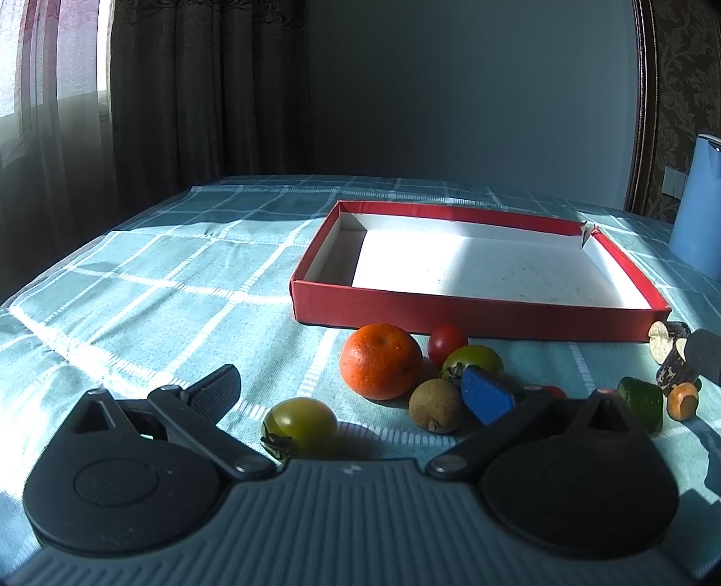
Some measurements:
Input: To push the green tomato @ (x=301, y=426) closer to the small red cherry tomato @ (x=446, y=338), which way in the camera image should the gripper shove it, right or left?
Output: right
Input: Should I tell a person facing the camera to turn to their left from the brown kiwi-like fruit @ (x=436, y=404) to find the green tomato @ (x=301, y=426)?
Output: no
